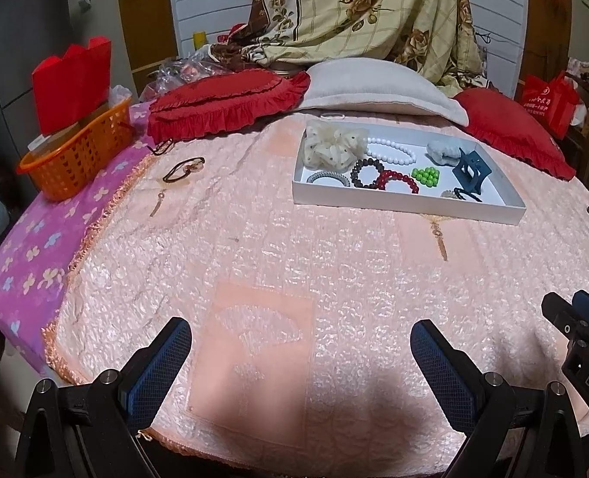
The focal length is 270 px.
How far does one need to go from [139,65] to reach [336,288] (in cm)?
158.5

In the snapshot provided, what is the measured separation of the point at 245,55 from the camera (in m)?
0.824

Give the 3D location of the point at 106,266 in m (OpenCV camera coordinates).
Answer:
(-0.236, 0.031, 0.275)

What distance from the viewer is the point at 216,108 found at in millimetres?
465

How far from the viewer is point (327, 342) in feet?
0.682

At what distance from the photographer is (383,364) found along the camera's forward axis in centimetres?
19.0

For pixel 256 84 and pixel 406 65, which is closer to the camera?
pixel 256 84

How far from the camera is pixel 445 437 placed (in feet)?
0.453

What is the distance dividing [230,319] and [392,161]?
327 millimetres

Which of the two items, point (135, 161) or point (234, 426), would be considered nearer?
point (234, 426)

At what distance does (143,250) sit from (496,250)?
0.435 m

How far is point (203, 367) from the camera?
19.4 cm

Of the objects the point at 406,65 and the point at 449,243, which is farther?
the point at 406,65

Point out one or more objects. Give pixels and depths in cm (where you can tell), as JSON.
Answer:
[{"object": "orange basket", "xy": [76, 160]}, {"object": "cream scrunchie", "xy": [335, 143], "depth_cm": 37.9}, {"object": "white tray", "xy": [408, 203], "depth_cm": 30.1}, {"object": "dark hair tie", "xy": [185, 170]}]

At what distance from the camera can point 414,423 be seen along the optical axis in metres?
0.151

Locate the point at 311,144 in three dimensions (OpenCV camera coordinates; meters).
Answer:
(0.025, -0.142, 0.381)

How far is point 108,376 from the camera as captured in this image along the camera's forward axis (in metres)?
0.063

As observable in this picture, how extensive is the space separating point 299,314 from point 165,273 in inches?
5.95
